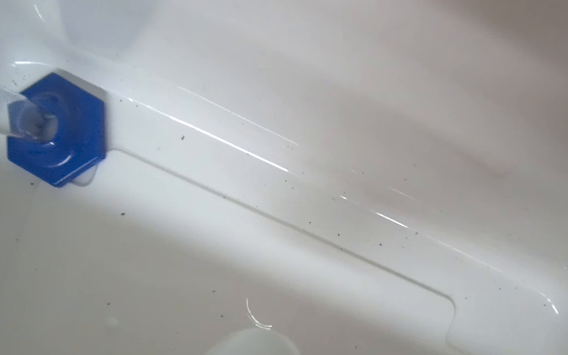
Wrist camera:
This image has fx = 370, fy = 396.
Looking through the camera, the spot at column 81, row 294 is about 16.5 cm away.
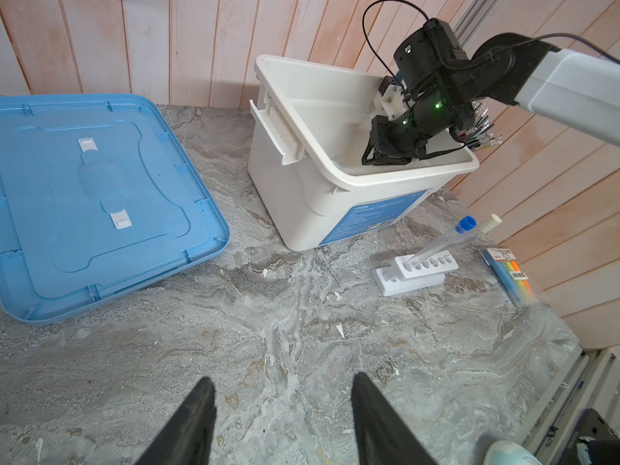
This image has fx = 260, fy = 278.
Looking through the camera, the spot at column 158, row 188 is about 36.4 cm away.
